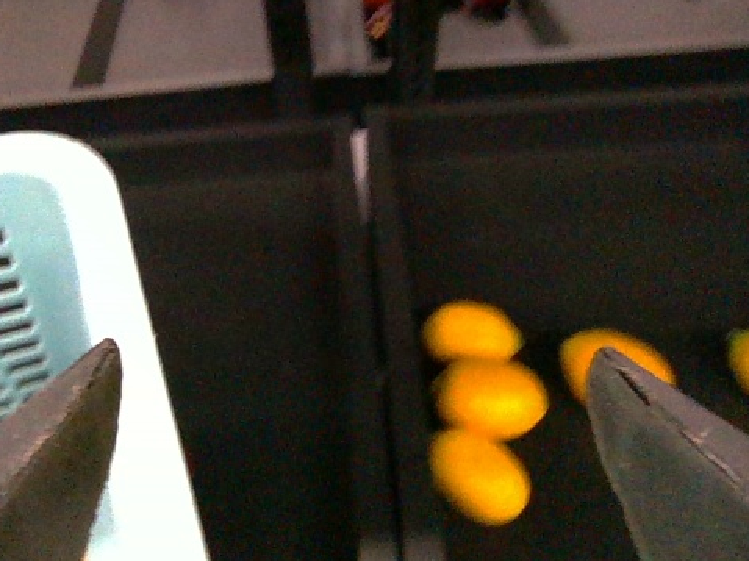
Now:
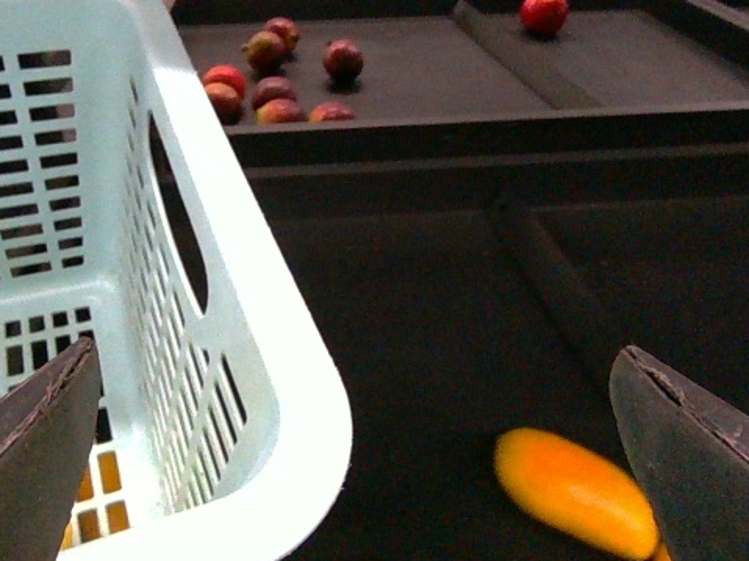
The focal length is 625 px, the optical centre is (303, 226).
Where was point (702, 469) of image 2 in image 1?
on the gripper
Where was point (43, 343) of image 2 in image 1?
hidden
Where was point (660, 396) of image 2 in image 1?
on the gripper
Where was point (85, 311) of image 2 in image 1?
hidden
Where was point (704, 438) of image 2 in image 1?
on the gripper
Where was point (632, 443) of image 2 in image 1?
on the gripper
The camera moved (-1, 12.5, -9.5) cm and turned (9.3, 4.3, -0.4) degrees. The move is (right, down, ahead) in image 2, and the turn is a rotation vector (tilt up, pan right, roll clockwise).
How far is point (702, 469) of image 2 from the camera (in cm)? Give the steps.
Match in image 1: it moves with the camera, so can't triangulate
Estimated depth ≈ 8.0 cm
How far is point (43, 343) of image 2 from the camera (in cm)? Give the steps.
Match in image 1: hidden, so can't triangulate
Estimated depth ≈ 37.5 cm
